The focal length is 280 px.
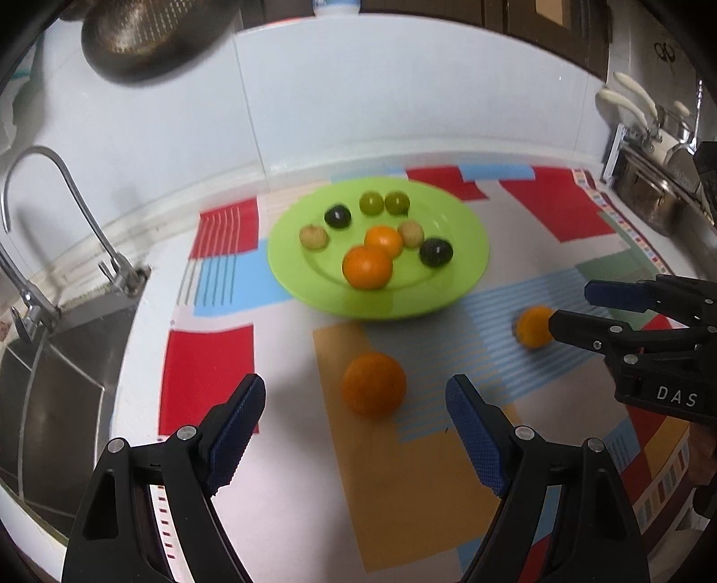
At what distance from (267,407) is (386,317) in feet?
0.350

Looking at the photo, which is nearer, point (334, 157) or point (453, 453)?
point (453, 453)

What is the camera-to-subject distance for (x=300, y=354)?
204 millimetres

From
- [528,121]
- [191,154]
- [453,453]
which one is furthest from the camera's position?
[528,121]

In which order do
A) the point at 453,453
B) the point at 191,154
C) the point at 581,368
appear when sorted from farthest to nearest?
1. the point at 191,154
2. the point at 581,368
3. the point at 453,453

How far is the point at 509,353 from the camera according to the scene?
0.615 feet

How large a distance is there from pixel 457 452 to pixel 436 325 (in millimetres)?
99

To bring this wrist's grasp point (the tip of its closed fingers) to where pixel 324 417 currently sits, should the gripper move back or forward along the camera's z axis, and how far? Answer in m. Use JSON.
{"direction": "forward", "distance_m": 0.041}

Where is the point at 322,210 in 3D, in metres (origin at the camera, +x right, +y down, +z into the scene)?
(-0.037, -0.107, 0.300)

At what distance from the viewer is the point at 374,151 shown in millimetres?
335

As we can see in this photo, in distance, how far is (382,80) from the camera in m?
0.259

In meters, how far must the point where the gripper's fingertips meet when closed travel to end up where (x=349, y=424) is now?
0.057

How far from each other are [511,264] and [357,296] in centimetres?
16.3

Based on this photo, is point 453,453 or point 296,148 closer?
point 453,453

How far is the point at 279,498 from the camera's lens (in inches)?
5.38

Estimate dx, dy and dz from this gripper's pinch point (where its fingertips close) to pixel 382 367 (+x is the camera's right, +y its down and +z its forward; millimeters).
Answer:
(16, 2, 25)

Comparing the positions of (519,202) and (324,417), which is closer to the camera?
(324,417)

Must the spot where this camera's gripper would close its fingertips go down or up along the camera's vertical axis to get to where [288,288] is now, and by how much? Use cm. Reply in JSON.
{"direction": "up", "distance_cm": 4.8}

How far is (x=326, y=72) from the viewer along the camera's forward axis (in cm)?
24.0

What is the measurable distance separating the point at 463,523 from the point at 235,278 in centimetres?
28.6

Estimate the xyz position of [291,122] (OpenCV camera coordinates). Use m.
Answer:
(-0.080, -0.227, 0.283)

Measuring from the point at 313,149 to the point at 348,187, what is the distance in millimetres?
76

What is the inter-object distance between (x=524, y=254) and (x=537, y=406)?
0.170 metres

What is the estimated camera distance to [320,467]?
150 mm

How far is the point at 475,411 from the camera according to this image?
0.266ft

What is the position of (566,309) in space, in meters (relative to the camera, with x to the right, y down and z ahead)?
(0.202, 0.005, 0.206)

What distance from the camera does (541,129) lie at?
32.6 cm
